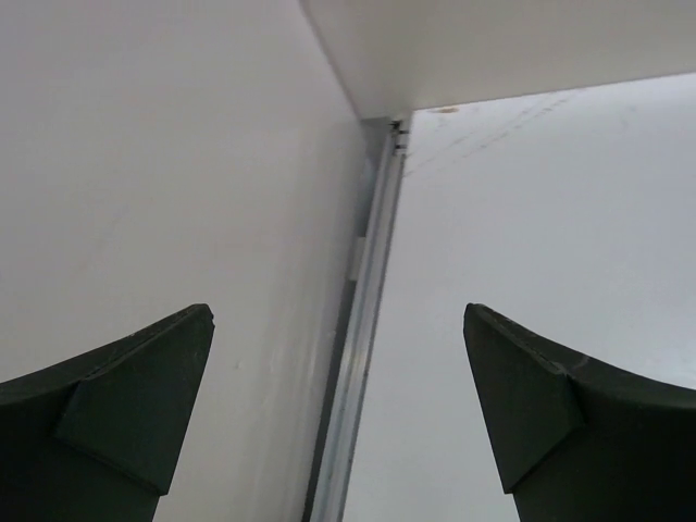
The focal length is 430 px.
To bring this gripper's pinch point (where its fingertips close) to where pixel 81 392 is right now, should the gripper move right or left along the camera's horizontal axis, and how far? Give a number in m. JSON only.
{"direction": "left", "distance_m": 0.046}

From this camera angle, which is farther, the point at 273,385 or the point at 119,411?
the point at 273,385

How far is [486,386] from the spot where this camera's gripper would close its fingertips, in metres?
0.055

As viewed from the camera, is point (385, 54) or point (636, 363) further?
point (385, 54)

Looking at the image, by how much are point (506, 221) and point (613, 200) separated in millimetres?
123

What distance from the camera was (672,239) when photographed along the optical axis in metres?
0.460

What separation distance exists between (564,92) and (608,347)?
0.354 meters

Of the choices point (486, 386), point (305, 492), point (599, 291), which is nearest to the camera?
point (486, 386)

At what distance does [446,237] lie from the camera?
573 mm

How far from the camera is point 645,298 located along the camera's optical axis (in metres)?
0.447

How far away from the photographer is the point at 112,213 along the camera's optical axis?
1.012 feet

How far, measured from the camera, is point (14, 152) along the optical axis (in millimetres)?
249

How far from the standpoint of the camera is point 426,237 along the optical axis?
0.585 metres

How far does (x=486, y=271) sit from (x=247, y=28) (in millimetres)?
388

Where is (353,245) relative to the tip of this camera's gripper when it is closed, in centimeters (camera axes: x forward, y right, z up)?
(52.8, 1.1, 5.1)

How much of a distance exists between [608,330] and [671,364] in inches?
2.42

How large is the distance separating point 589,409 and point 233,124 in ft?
1.389

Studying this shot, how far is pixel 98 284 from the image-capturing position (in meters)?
0.299

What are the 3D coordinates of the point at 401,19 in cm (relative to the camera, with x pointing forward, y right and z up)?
(53.4, 6.4, 31.4)

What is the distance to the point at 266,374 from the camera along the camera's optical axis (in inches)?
19.05

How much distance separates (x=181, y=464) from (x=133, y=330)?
0.136 m

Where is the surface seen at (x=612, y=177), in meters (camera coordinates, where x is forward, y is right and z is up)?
(0.512, 0.318, 0.108)

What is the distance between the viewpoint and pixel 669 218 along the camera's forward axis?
46.9cm

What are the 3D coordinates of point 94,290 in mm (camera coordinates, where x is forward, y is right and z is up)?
(297, -181, -17)

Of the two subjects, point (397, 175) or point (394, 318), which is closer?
point (394, 318)

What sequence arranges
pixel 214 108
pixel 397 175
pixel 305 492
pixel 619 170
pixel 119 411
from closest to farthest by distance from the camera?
pixel 119 411, pixel 214 108, pixel 619 170, pixel 305 492, pixel 397 175

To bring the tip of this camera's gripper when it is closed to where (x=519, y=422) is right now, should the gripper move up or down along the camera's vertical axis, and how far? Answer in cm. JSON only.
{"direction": "down", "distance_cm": 2.1}
